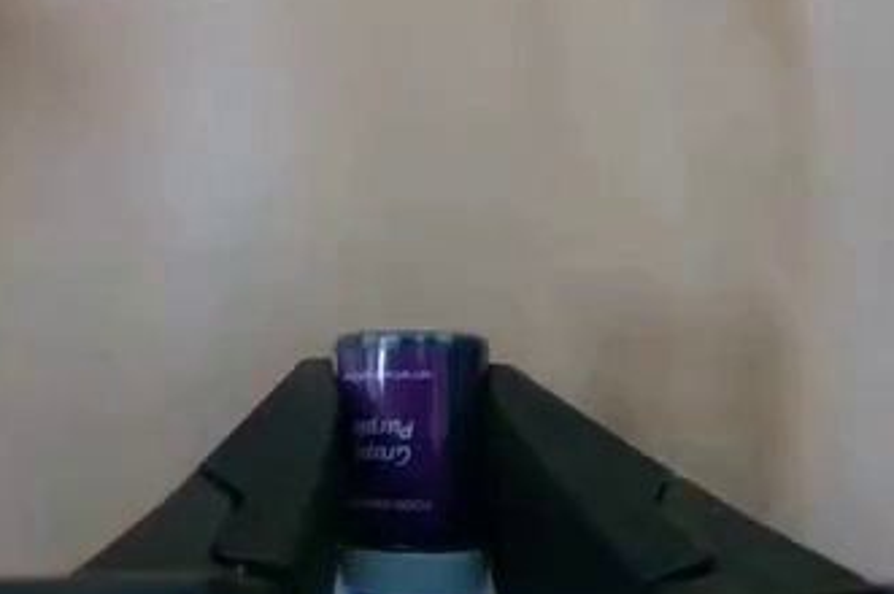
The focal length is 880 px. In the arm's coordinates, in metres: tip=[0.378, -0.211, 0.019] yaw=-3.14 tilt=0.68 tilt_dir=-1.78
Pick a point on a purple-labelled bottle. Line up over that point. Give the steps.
Purple-labelled bottle: pixel (406, 371)
Going straight down, the gripper lands at: (425, 411)
Gap right in the picture ≈ -0.006 m
Gap up in the picture ≈ 0.001 m
Picture right, in the arm's axes = (cos(yaw), sin(yaw)) = (cos(-3.14), sin(-3.14)) = (-1.000, -0.002)
Picture up, in the arm's axes = (-sin(yaw), cos(yaw)) = (0.002, -1.000)
Move = gap right × picture right + gap up × picture up = -0.006 × (-1.000, -0.002) + 0.001 × (0.002, -1.000) = (0.006, -0.001) m
Target = tip + move = (0.378, -0.211) + (0.006, -0.001) = (0.384, -0.212) m
Length of the move = √(0.006² + (-0.001)²) = 0.006 m
Lined up to begin with (within 0.02 m)? 0.006 < 0.02, so yes
